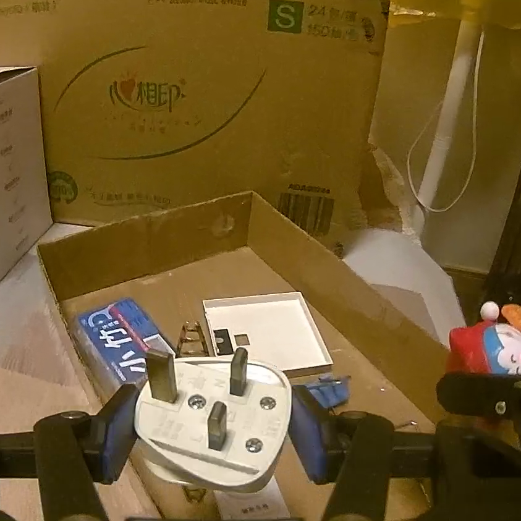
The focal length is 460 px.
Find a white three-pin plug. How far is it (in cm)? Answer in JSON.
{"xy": [212, 423], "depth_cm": 11.9}
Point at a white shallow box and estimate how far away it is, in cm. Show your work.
Pixel: (265, 333)
Edges: (212, 341), (319, 331)
Apparent span = √((319 - 212)² + (341 - 331)²) = 107 px
Physical span ≈ 8.9 cm
Depth = focal length · physical span / apparent span = 460 · 8.9 / 107 = 38.3 cm
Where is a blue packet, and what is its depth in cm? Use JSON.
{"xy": [114, 336], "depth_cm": 31.9}
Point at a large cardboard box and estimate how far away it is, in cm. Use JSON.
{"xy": [203, 76], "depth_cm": 37.4}
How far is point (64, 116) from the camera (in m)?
0.416
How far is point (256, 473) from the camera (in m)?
0.118
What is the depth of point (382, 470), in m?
0.076
